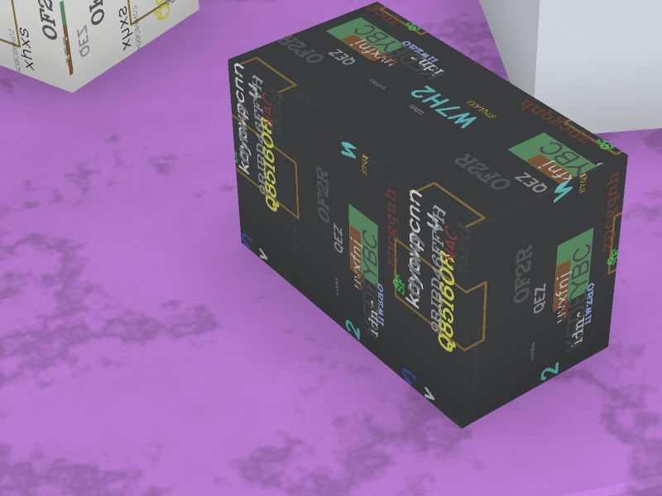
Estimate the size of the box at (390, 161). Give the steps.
Real span ≈ 15.4 cm
Edge pixels: (256, 48), (608, 345)
Span in pixels = sqrt((608 - 256)^2 + (345 - 48)^2) = 461 px
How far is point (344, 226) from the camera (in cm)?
52.0
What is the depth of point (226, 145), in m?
0.64
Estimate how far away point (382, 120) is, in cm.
50.9
